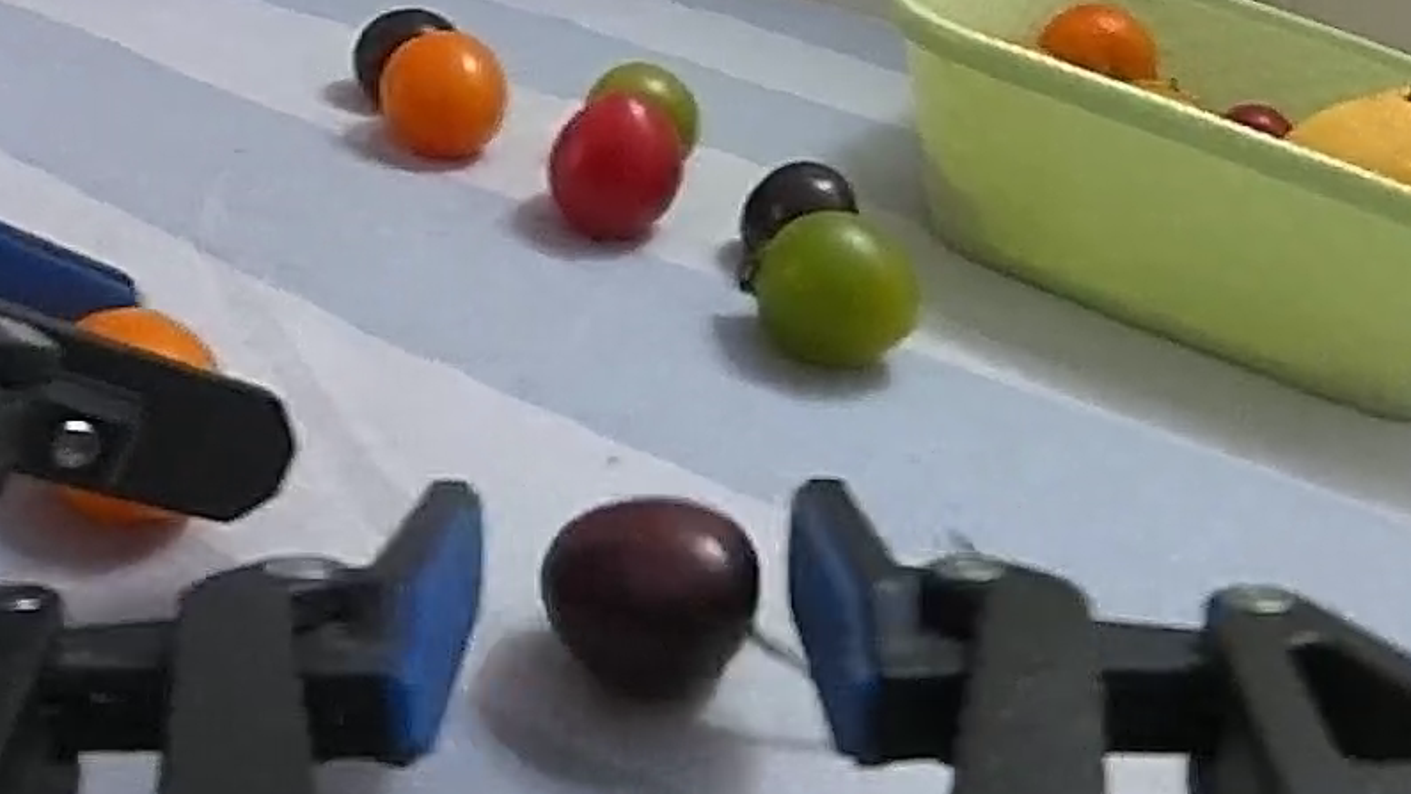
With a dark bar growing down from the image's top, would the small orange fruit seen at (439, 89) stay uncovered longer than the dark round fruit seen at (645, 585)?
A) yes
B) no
B
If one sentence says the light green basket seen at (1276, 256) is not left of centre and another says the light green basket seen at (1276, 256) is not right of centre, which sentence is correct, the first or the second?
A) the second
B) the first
B
